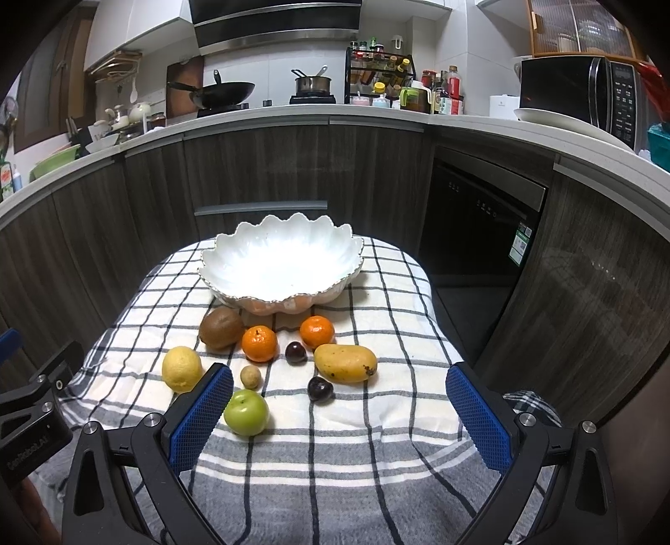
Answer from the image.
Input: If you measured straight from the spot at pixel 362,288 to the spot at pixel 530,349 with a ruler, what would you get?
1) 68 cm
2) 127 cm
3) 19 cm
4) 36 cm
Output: 4) 36 cm
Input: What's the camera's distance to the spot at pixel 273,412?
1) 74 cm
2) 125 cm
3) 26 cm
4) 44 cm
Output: 3) 26 cm
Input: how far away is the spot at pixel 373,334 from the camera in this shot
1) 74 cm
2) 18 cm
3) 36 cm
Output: 3) 36 cm
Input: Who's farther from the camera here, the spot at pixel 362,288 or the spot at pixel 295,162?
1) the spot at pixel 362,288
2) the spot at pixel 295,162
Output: 2) the spot at pixel 295,162
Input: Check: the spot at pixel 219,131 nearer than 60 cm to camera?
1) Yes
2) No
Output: 2) No
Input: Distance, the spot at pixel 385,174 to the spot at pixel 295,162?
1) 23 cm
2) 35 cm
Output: 2) 35 cm
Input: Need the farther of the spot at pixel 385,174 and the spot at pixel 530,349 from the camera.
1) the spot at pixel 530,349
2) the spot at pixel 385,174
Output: 2) the spot at pixel 385,174
